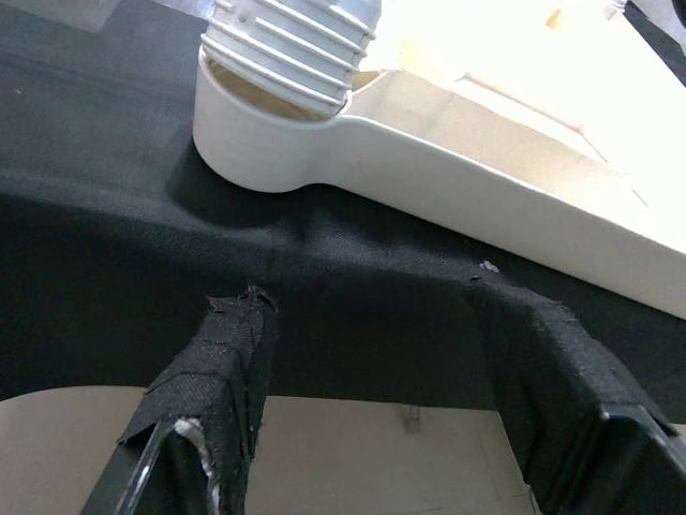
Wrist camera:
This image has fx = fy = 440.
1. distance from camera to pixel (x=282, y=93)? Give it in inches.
5.5
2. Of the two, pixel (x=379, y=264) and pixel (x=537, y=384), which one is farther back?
pixel (x=379, y=264)
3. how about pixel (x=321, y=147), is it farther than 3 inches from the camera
Yes.
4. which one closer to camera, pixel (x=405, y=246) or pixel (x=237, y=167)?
pixel (x=237, y=167)
